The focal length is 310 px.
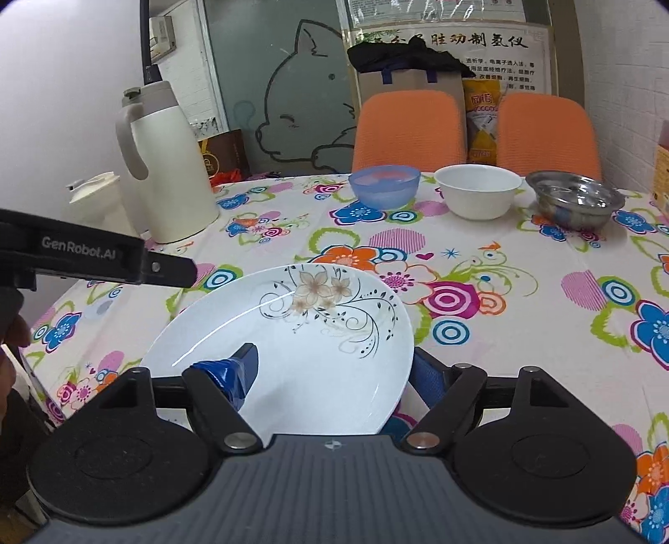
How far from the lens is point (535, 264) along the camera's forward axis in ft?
0.851

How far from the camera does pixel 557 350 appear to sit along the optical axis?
0.174m

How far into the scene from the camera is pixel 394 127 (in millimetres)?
880

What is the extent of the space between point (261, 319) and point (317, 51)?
152.2cm

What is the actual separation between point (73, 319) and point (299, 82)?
1.489 metres

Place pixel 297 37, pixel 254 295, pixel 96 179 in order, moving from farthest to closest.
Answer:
1. pixel 297 37
2. pixel 96 179
3. pixel 254 295

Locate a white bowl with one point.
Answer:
(479, 188)

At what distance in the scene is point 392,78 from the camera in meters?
1.023

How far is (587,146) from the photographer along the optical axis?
663 millimetres

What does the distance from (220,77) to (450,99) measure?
4.477 ft

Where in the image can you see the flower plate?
[301, 334]

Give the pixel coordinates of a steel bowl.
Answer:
(575,200)

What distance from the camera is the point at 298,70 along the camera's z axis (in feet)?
4.362

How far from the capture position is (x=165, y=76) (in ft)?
5.150

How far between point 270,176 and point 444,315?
150.9 centimetres

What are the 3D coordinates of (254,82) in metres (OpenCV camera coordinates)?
(-0.441, -1.040, 1.436)

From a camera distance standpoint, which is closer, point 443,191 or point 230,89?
point 443,191

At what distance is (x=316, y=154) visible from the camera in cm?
158.0

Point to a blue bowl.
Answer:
(384, 184)

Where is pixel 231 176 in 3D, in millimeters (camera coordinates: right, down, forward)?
(-534, -500, 1506)

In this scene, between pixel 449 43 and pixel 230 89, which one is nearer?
pixel 449 43
